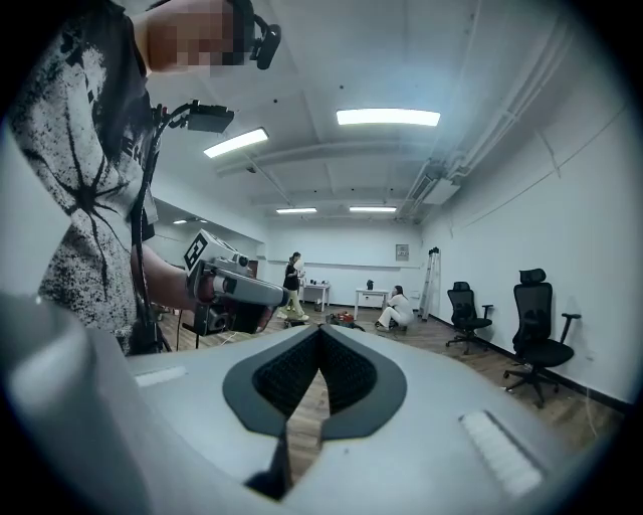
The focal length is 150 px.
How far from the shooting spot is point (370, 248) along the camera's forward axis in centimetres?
481.8

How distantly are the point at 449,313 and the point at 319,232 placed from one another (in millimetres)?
4378

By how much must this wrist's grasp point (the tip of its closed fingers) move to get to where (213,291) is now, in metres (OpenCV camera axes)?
(-0.141, 0.001, 0.075)

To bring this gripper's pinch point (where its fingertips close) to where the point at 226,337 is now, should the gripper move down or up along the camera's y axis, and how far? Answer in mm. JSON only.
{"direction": "down", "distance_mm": 1206}

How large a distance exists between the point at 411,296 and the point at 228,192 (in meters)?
6.39

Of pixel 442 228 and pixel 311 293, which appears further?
pixel 311 293

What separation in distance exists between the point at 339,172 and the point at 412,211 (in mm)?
2433

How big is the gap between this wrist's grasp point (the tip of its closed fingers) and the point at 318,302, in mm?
4233

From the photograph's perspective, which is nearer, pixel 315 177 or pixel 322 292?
pixel 315 177

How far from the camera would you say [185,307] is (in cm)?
20.6

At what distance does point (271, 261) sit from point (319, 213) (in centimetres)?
247.0

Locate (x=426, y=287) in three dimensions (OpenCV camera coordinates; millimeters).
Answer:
(2837, 935, 3561)

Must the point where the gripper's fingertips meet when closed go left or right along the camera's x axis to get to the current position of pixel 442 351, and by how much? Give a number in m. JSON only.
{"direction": "right", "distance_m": 1.786}

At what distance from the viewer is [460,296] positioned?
2.05 meters

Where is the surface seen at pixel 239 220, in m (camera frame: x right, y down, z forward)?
(-2.543, -0.990, 4.395)

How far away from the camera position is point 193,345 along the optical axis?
4.654 feet

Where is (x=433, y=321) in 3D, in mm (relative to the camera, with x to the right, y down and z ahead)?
(2811, 1722, 3099)

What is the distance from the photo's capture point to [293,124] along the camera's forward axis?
2157 millimetres

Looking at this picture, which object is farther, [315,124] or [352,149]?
[352,149]

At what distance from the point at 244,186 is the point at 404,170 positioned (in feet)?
13.86

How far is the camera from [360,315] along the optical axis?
3841 millimetres

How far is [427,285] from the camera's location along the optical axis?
11.583 ft

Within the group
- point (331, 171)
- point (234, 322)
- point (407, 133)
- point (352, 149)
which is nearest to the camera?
point (234, 322)

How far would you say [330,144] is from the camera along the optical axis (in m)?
2.44

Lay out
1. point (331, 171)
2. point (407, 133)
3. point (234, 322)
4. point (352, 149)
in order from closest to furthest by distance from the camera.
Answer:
1. point (234, 322)
2. point (407, 133)
3. point (352, 149)
4. point (331, 171)

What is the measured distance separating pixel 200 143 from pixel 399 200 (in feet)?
16.07

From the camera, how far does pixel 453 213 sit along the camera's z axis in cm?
271.2
